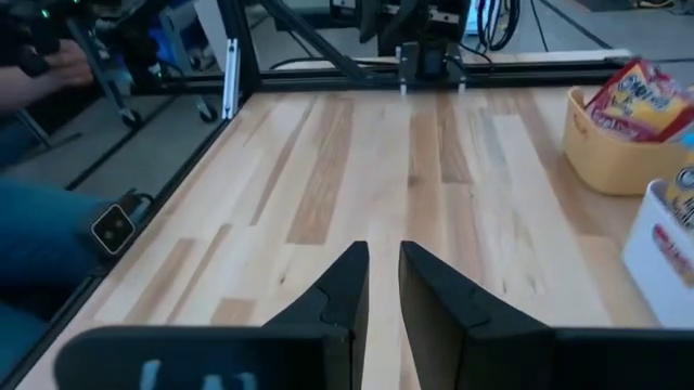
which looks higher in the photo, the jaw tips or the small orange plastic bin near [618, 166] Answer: the small orange plastic bin near [618, 166]
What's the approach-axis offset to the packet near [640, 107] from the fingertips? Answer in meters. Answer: 0.269 meters
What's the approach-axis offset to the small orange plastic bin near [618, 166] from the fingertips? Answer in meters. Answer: 0.271 meters
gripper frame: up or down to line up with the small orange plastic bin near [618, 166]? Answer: down
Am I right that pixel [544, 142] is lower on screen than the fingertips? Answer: no
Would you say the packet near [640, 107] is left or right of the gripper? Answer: right
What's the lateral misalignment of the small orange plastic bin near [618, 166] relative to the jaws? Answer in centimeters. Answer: right by 28.0 centimeters
